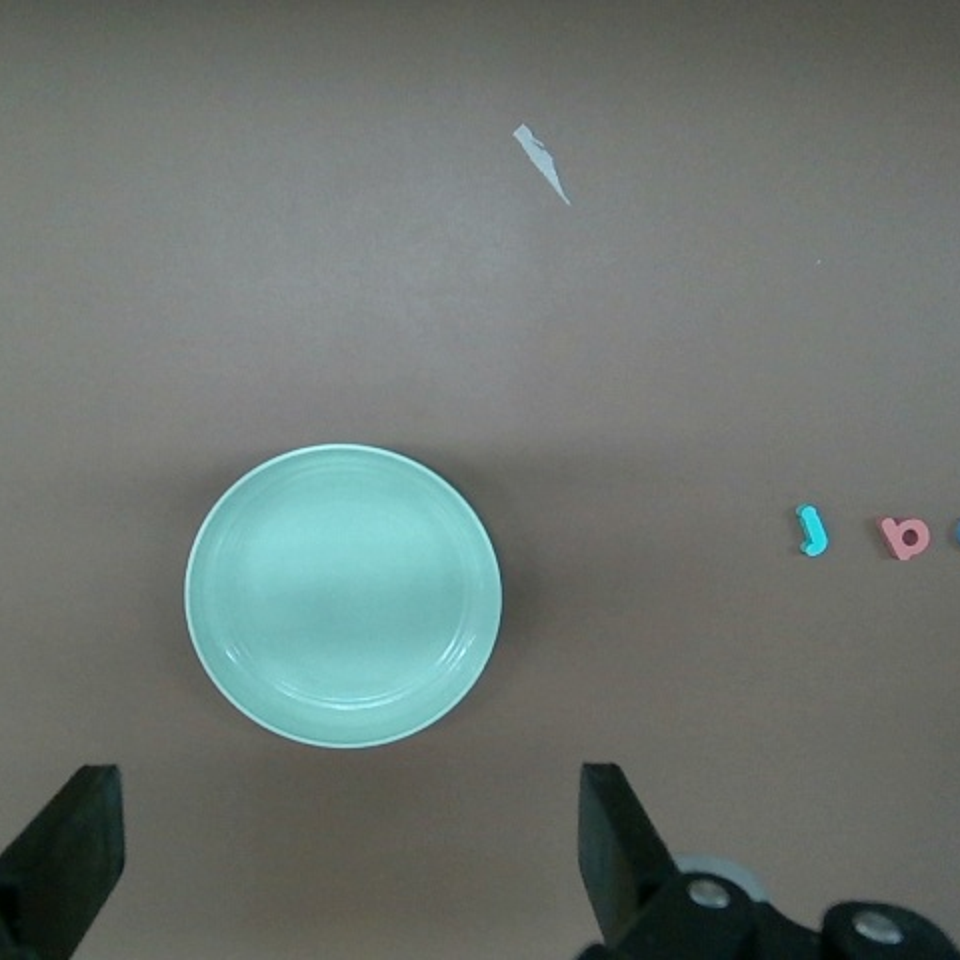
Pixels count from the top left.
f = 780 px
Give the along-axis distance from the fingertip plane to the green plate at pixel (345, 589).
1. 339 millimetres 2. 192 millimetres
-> 1
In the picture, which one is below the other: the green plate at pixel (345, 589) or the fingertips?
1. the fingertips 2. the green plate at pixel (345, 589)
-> 1
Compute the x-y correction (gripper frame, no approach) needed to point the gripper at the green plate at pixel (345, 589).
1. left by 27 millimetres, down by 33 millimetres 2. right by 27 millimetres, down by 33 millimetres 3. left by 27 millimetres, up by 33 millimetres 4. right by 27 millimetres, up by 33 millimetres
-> 1
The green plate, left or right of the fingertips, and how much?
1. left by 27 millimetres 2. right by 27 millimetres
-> 1
